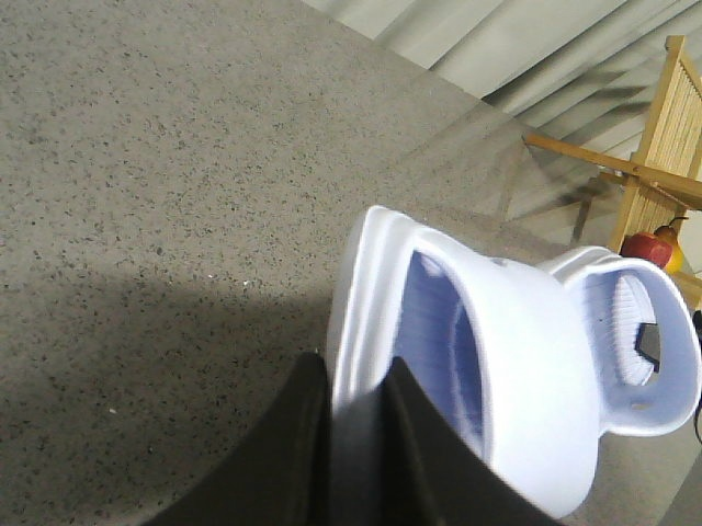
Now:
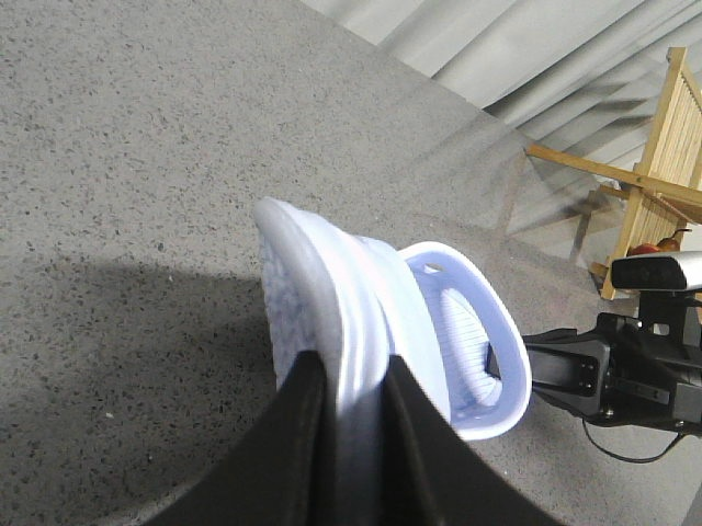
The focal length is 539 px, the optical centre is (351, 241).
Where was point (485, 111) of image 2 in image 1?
[483, 100]
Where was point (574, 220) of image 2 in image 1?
[572, 207]
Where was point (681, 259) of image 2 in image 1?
moved
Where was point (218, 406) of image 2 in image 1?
[215, 400]
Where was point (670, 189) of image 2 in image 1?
[667, 178]
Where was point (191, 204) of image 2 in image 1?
[188, 208]
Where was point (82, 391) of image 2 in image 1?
[87, 389]
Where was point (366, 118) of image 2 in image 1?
[362, 114]
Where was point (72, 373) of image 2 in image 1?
[78, 372]
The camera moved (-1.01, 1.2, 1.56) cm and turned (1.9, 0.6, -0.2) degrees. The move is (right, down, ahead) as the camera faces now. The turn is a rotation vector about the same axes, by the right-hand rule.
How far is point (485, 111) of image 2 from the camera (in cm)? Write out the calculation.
In image 1: (483, 100)
Lens distortion: small
With the camera's turn undone = (483, 100) rotated by (-1.9, -0.6, 0.2) degrees = (476, 120)
Parallax in x = 476 - 485 = -9 px, too small to triangulate
Estimated depth ≈ 91.3 cm
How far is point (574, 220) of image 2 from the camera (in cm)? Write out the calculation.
In image 1: (572, 207)
Lens distortion: small
With the camera's turn undone = (572, 207) rotated by (-1.9, -0.6, 0.2) degrees = (565, 226)
Parallax in x = 565 - 574 = -9 px, too small to triangulate
Estimated depth ≈ 101.1 cm
